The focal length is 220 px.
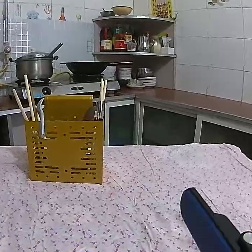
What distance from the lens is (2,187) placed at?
37.0cm

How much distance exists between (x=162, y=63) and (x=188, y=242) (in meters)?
1.909

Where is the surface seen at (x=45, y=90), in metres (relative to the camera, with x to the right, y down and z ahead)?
(-0.449, -0.200, 1.195)

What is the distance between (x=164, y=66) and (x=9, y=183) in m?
1.860

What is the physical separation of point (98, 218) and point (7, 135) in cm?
93.2

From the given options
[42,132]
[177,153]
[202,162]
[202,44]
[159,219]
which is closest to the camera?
[159,219]

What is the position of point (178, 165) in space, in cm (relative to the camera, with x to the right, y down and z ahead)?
(12.7, 9.2, 52.1)

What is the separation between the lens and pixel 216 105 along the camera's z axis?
1.338 meters

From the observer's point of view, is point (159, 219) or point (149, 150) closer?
point (159, 219)

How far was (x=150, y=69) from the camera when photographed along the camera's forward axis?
211.0cm

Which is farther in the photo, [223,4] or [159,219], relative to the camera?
[223,4]

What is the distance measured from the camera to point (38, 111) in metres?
0.422

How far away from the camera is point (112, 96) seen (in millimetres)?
1456

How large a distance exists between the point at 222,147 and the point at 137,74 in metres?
1.564

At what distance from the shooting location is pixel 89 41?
189.1 centimetres

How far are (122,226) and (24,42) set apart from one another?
1590 millimetres

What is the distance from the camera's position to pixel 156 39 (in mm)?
1873

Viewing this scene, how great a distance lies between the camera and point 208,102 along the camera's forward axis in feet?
4.681

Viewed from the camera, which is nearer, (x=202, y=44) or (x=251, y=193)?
(x=251, y=193)

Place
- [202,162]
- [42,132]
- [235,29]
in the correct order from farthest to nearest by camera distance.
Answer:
[235,29], [202,162], [42,132]

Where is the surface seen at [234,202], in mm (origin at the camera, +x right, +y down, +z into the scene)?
(210, 140, 370)

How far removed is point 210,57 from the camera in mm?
1677

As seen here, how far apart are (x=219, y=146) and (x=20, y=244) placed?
0.601 metres
